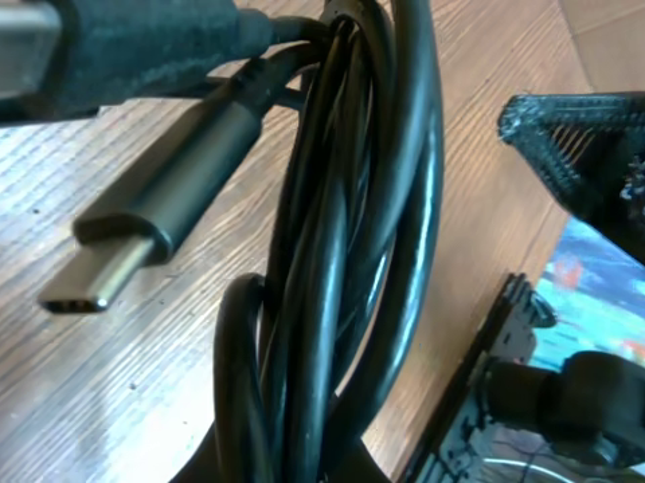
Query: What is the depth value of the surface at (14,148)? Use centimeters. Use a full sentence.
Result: The distance from the camera to the surface at (14,148) is 23.7cm.
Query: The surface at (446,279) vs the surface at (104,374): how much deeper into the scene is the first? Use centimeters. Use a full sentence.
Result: The surface at (446,279) sits deeper in the scene than the surface at (104,374), by 22.0cm.
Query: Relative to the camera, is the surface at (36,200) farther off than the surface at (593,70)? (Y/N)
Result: N
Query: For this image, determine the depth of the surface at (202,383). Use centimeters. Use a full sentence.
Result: The distance from the camera to the surface at (202,383) is 30.3cm.
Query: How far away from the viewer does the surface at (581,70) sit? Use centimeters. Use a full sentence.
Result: The camera sees the surface at (581,70) at a depth of 72.7cm.
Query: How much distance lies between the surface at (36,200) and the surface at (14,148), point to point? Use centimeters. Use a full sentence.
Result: From the surface at (36,200) to the surface at (14,148) it is 3.2cm.
